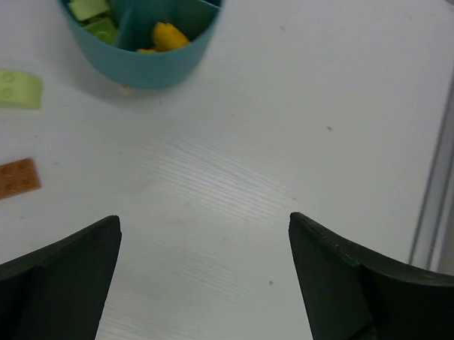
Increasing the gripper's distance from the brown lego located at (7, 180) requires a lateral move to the right.
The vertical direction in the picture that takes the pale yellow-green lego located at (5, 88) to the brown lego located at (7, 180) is down.
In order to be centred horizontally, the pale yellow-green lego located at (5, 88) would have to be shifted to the right.
